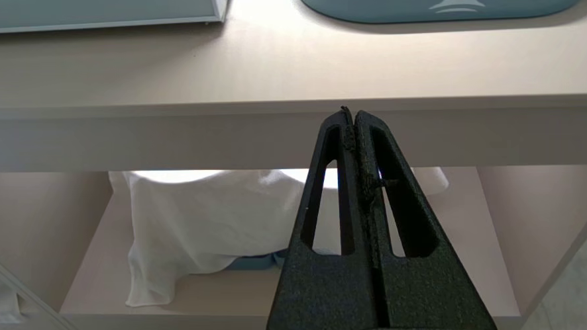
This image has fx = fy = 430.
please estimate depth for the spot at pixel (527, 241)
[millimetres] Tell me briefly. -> From the lens, the spot at pixel (527, 241) is about 691 mm away.
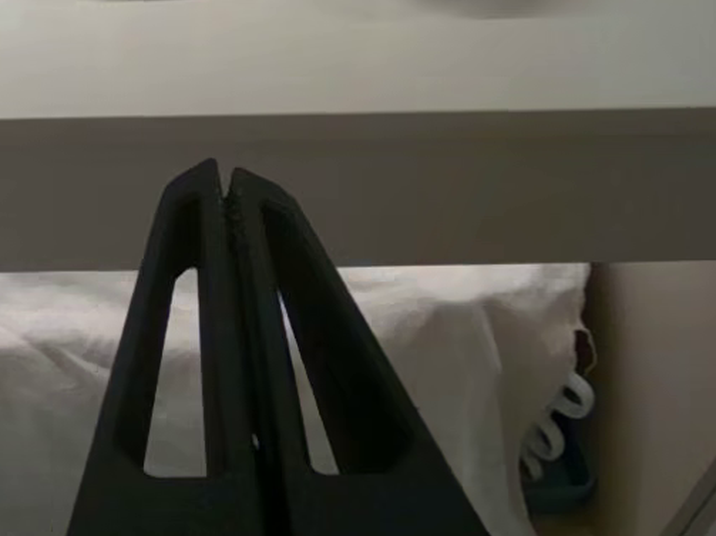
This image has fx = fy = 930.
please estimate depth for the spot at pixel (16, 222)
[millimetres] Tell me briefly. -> From the lens, the spot at pixel (16, 222) is about 411 mm away.
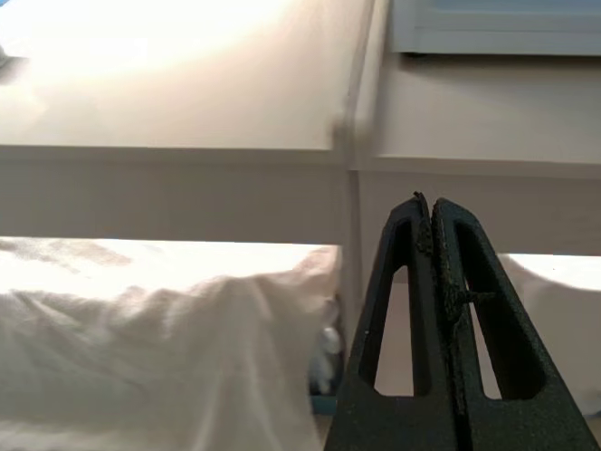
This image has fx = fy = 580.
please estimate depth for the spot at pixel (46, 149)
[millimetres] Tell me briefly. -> From the lens, the spot at pixel (46, 149) is about 491 mm away.
